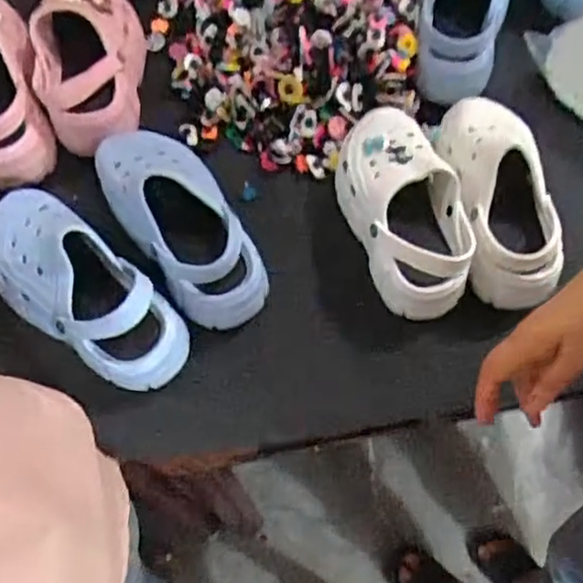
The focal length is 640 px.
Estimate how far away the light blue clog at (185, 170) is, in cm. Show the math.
Edge pixels: (119, 133), (251, 319)
Real size ≈ 24.1 cm
Size in the image = sqrt((251 - 119)^2 + (319 - 133)^2) = 228 px
Distance from the camera = focal length * real size / size in the image = 640 * 24.1 / 228 = 67.6 cm
